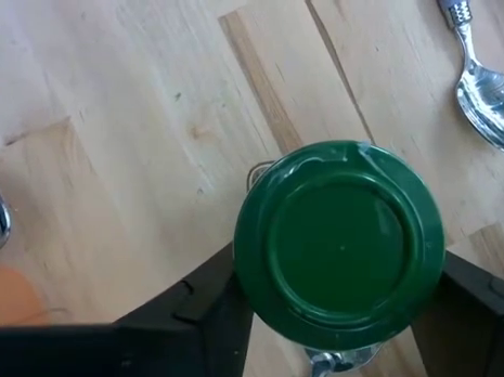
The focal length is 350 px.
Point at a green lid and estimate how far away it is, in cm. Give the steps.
Pixel: (338, 237)
Edges: (234, 245), (443, 245)
Span in the image = 443 - 234 = 209 px
Physical span ~ 4.5 cm
Distance from the camera = focal length * physical span / span in the image = 350 * 4.5 / 209 = 7.5 cm
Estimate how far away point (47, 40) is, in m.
0.171
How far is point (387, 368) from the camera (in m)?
0.184
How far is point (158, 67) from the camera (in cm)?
17.4
